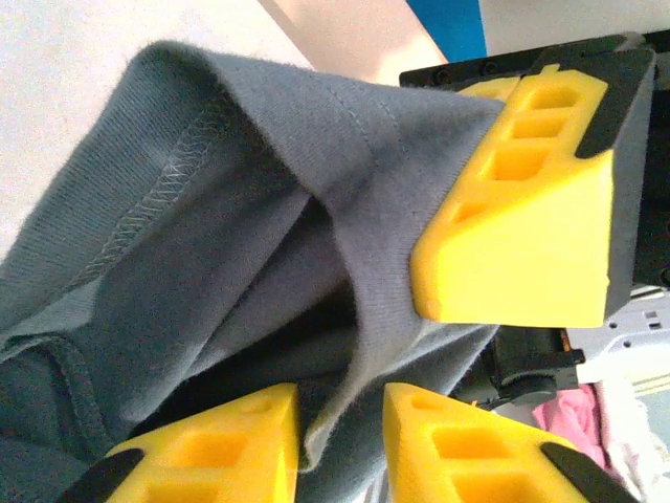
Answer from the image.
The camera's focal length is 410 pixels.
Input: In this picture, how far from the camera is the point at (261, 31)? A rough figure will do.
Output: The point at (261, 31) sits 49 cm from the camera.
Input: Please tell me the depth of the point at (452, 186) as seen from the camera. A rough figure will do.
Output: The point at (452, 186) appears at a camera distance of 8 cm.
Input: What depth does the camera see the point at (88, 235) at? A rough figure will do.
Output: The point at (88, 235) lies at roughly 8 cm from the camera.
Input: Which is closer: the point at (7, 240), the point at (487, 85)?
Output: Comparing the point at (7, 240) and the point at (487, 85), the smaller distance from the camera belongs to the point at (487, 85).
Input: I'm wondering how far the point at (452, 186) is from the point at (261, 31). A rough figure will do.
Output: The vector from the point at (261, 31) to the point at (452, 186) has a length of 49 cm.
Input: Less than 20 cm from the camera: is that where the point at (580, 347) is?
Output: no
